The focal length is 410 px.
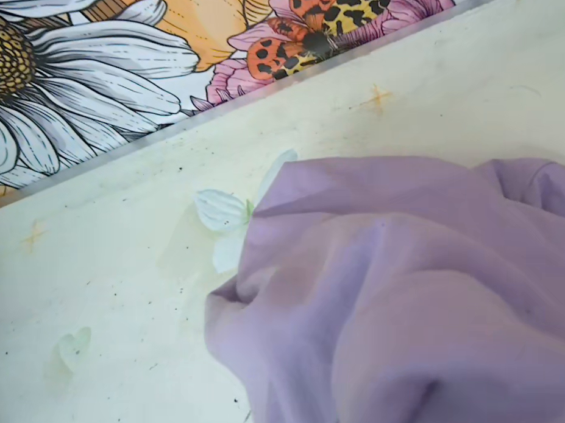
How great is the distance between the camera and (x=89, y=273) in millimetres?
437

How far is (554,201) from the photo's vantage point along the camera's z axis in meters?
0.230

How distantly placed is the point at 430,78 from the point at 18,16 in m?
0.328

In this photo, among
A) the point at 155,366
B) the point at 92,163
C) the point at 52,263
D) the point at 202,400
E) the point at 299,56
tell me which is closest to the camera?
the point at 202,400

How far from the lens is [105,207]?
459 mm

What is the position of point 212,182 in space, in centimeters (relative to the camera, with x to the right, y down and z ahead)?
(-6.0, -2.6, 40.7)

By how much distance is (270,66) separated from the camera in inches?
16.69

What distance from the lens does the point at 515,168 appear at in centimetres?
25.6

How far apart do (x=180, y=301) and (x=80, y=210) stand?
0.545 feet

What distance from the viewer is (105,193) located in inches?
18.35

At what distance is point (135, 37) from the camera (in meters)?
0.386

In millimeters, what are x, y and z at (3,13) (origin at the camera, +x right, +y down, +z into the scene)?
(-203, -143, 362)

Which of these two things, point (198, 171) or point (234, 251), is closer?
point (234, 251)

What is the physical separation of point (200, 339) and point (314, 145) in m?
0.175

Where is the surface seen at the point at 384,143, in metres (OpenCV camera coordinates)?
(0.087, -0.053, 0.333)

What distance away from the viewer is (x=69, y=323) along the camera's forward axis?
42.8cm

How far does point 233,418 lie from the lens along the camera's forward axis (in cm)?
32.1

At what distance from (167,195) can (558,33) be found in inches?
14.82

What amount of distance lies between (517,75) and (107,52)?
354 mm

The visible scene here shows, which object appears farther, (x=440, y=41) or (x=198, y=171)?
(x=198, y=171)

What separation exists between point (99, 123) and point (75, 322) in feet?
0.611

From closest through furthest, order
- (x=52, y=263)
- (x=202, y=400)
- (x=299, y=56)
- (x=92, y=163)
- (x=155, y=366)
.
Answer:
1. (x=202, y=400)
2. (x=155, y=366)
3. (x=299, y=56)
4. (x=52, y=263)
5. (x=92, y=163)

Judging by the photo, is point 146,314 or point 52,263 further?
point 52,263
